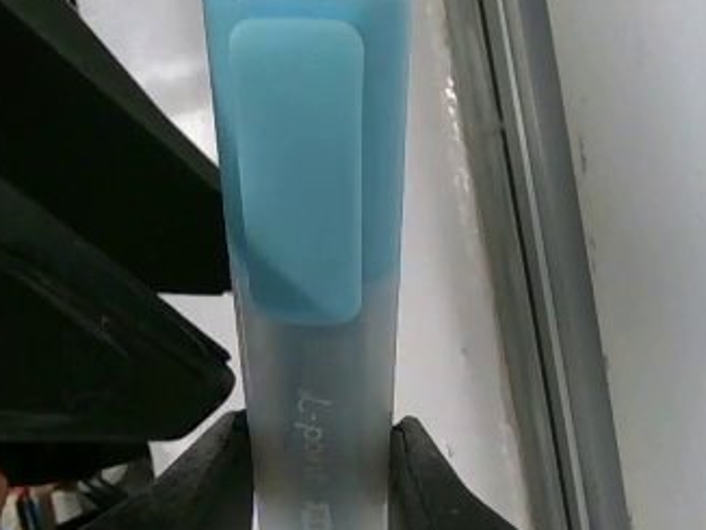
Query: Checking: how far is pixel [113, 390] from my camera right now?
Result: 0.10 meters
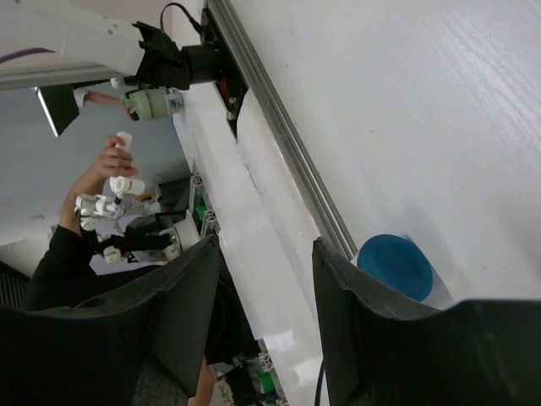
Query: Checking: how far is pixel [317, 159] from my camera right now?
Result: 0.40 meters
